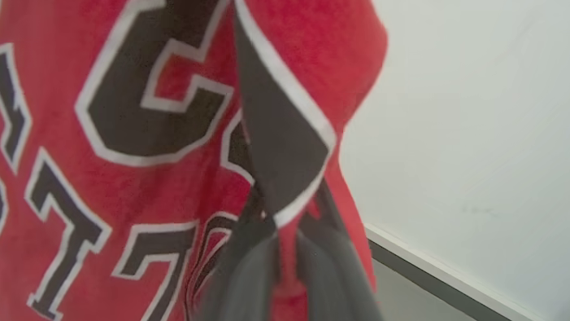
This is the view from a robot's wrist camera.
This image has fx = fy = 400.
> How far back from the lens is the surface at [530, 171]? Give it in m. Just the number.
0.515
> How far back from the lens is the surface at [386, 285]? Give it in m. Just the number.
0.713
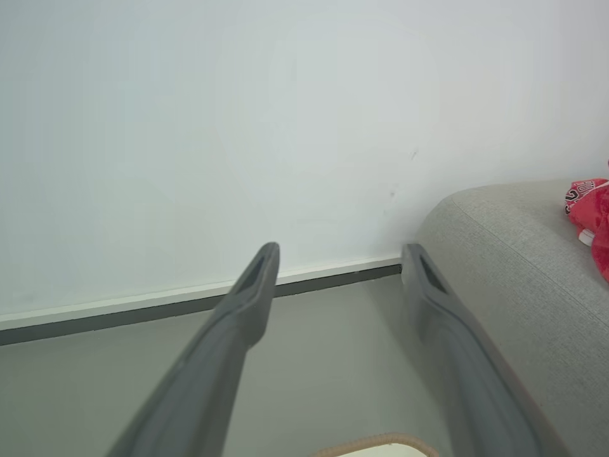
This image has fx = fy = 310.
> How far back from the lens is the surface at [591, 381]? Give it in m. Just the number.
0.308
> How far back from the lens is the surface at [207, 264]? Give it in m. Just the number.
0.645
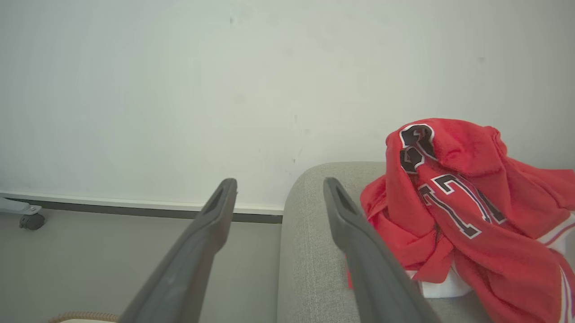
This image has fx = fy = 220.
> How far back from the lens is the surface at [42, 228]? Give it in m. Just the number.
0.728
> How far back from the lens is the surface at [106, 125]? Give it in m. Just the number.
0.606
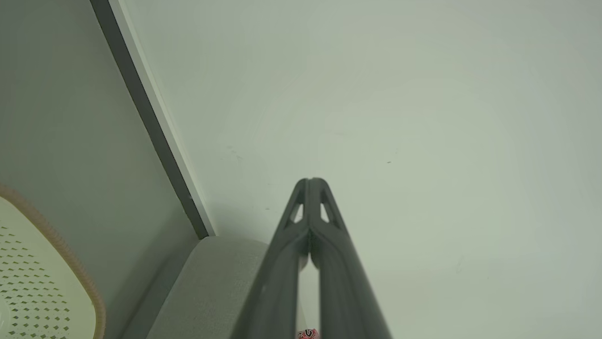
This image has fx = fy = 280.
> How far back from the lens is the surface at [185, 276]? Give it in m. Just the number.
0.672
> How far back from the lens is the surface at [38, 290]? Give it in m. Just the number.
0.361
